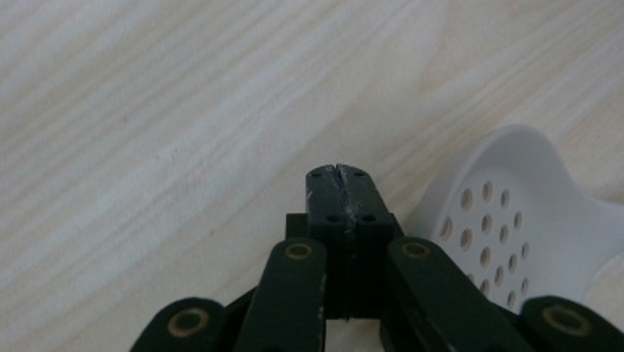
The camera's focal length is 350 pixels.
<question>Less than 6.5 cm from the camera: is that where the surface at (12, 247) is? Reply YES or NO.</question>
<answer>NO</answer>
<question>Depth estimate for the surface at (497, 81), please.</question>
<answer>Roughly 15 cm.</answer>
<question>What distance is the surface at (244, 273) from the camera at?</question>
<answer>Estimated at 13 cm.</answer>
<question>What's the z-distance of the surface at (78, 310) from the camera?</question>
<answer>Roughly 13 cm from the viewpoint.</answer>
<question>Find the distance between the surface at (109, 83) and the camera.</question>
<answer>14 cm from the camera.</answer>
